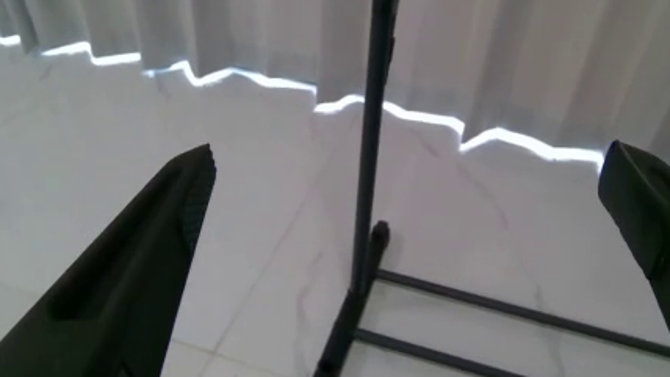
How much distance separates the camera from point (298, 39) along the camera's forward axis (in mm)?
1404

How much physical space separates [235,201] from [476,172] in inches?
23.29

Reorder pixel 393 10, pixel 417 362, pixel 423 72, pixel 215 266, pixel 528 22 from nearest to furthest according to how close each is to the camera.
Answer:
1. pixel 393 10
2. pixel 417 362
3. pixel 215 266
4. pixel 528 22
5. pixel 423 72

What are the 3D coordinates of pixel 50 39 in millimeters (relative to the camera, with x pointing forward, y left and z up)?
(1563, 843, 445)

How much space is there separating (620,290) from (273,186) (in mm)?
769

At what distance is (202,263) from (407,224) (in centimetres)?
43.3

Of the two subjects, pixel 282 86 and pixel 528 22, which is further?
pixel 282 86

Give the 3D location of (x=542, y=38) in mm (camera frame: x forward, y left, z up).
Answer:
(1206, -509, 368)

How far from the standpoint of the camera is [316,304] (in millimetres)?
946

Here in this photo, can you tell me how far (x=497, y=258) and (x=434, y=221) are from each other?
158 mm

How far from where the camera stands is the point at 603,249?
1.085 metres

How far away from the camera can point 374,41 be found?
22.74 inches

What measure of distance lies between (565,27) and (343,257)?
2.482ft

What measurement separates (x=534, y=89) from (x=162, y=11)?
3.398 ft

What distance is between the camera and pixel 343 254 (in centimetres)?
103.9

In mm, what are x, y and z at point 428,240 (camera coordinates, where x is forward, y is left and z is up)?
(1086, -202, -110)

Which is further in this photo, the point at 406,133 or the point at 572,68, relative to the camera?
the point at 406,133

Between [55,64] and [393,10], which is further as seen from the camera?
[55,64]

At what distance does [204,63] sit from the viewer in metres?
1.481

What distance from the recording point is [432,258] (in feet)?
3.427

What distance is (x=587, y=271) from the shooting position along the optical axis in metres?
1.035

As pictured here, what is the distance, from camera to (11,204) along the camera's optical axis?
3.616 feet

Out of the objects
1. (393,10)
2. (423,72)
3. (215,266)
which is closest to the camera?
(393,10)
